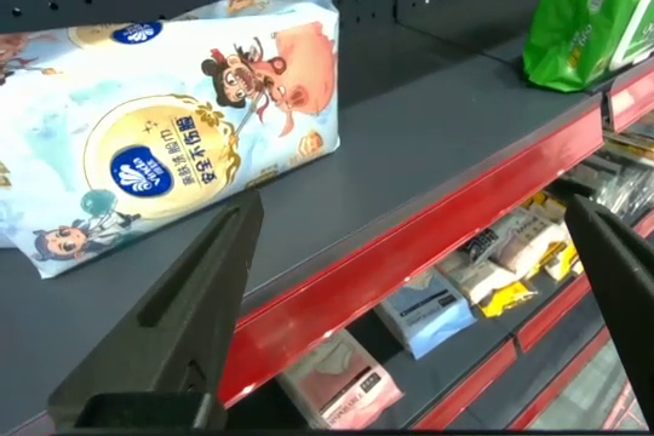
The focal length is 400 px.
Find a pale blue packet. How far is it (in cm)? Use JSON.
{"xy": [424, 325], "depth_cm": 61.4}
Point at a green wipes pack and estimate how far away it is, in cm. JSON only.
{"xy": [594, 36], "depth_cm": 33.2}
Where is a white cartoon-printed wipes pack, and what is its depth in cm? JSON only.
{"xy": [170, 121], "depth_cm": 22.0}
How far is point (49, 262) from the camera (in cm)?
22.4
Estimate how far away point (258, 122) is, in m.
0.25
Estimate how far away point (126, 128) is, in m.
0.21
